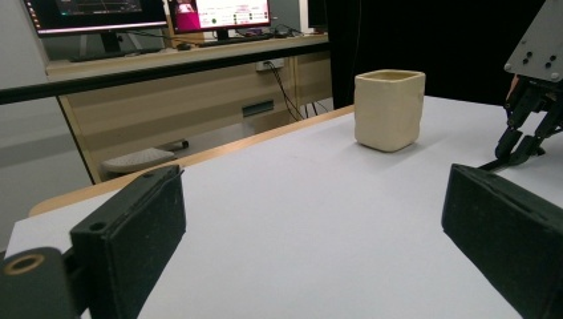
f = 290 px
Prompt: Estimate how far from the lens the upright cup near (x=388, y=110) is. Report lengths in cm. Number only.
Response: 40.2

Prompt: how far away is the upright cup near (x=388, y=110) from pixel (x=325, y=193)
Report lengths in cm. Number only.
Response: 15.4

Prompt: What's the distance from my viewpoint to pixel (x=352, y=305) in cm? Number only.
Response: 20.8

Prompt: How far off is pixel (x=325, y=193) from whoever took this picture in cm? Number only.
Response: 34.9

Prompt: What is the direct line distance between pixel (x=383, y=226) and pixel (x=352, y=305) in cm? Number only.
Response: 9.8

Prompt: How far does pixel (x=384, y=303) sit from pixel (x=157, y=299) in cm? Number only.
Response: 17.4

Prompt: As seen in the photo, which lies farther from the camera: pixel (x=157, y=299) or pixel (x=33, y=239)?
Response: pixel (x=33, y=239)

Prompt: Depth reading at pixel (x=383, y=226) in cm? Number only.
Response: 28.4

